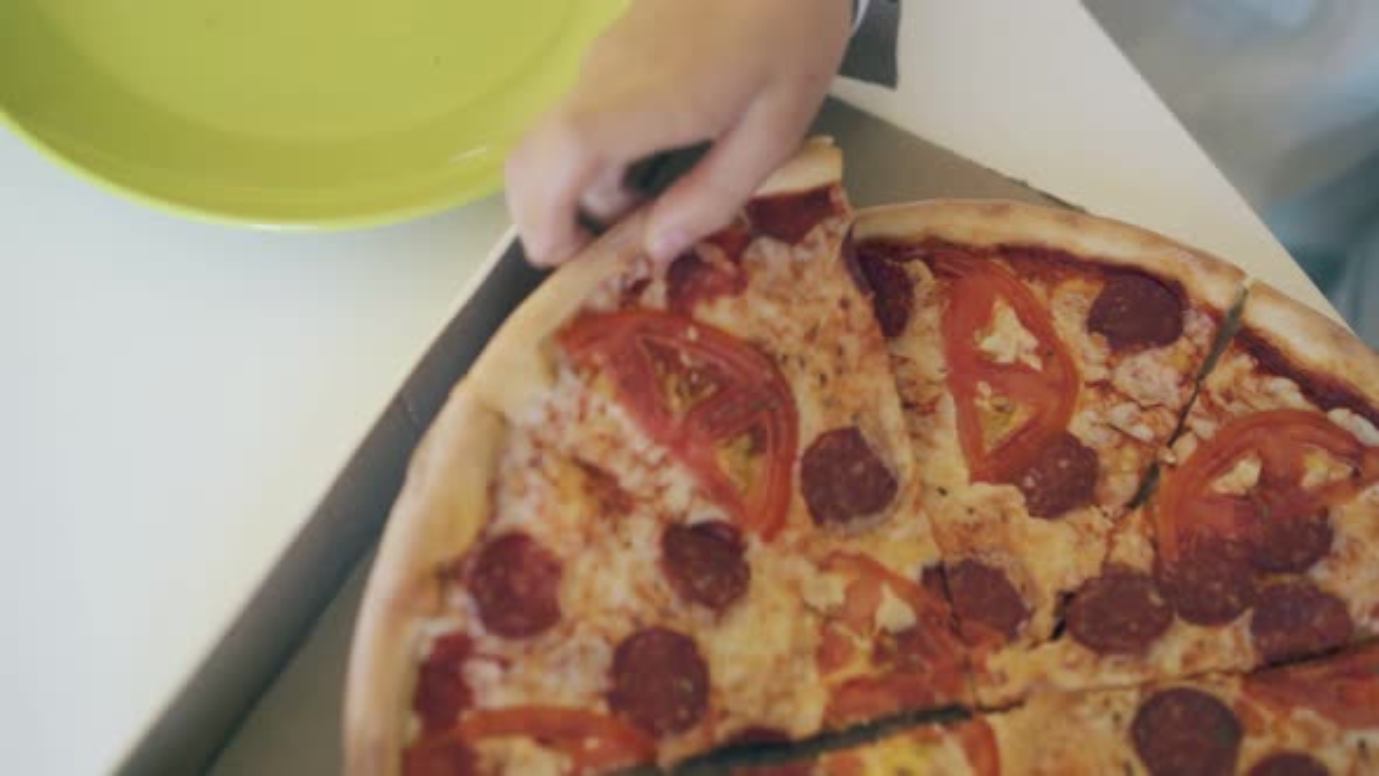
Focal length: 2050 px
The pepperoni slice near (660,681) — how wide is it in reality in cm?
About 3.0 cm
From the image, estimate how long the pizza crust near (1059,237) really is. I need it in cm.
About 12.4 cm
How long is the pizza slice near (1034,398) in cm?
About 15.4 cm
How much distance separates the camera from the tomato slice near (700,405) in cm?
About 59.5 cm
What's the end-to-end length of the tomato slice near (700,405) in cm?
About 7.6 cm
Which one is farther, camera-wise: the pizza crust near (1059,237) or the pepperoni slice near (660,681)?
The pizza crust
